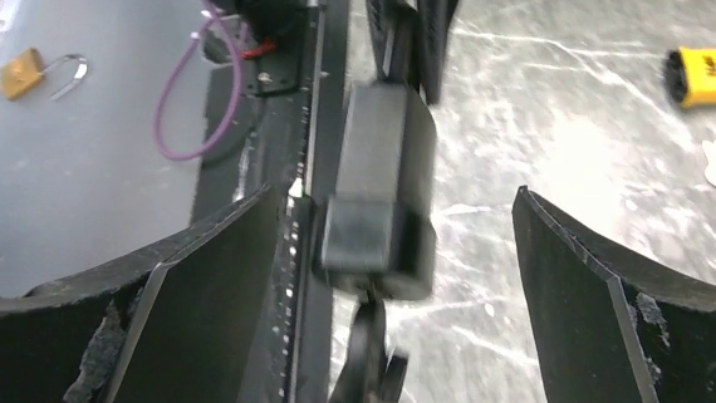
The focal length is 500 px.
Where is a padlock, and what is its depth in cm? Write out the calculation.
Location: (699, 74)
Edges: (712, 49), (712, 104)
Apparent size = 104 - 49 = 55 px
True size ≈ 4.7 cm
Depth = focal length · true size / apparent size = 500 · 4.7 / 55 = 42.7 cm
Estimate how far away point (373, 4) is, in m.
0.152
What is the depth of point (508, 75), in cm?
48.0
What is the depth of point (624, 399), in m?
0.071
